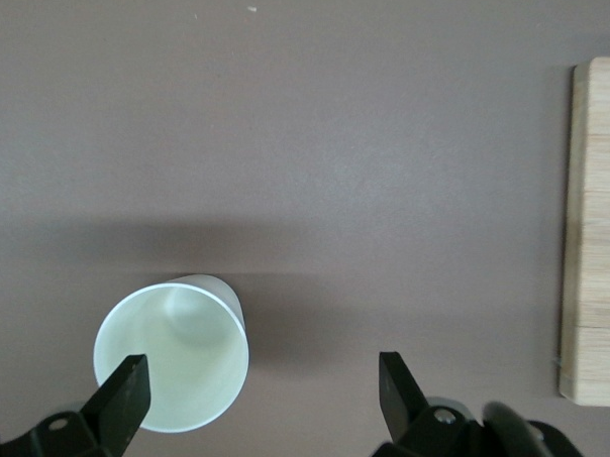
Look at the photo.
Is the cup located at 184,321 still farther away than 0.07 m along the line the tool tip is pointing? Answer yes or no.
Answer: Yes.
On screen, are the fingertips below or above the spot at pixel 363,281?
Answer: Below.
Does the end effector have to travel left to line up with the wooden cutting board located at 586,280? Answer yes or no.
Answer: No.
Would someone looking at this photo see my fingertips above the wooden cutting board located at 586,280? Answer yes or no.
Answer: No.
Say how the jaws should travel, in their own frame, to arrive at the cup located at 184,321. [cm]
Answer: 6.1 cm left, then 2.6 cm down, then 10.6 cm forward.
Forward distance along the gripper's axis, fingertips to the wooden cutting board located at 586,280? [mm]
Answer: 99 mm.
